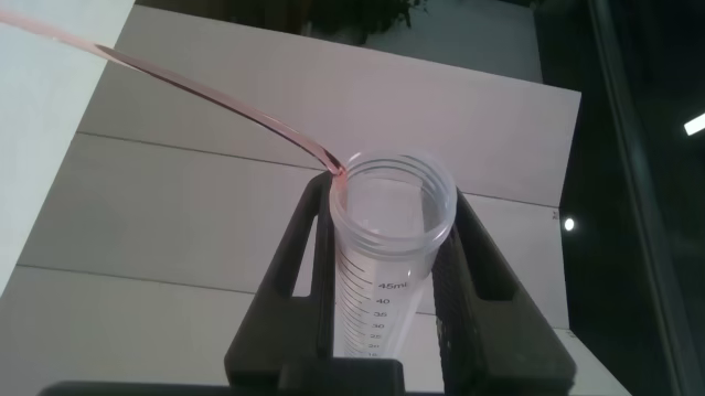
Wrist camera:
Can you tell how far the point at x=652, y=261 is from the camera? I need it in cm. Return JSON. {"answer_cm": 231.2}
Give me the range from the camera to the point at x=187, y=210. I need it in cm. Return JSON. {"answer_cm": 101.1}
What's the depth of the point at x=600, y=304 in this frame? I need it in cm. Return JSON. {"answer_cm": 256.1}
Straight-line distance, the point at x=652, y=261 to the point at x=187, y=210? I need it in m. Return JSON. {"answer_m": 2.776}
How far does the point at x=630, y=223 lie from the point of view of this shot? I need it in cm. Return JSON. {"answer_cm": 244.9}
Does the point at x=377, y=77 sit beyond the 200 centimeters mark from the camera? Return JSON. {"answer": false}
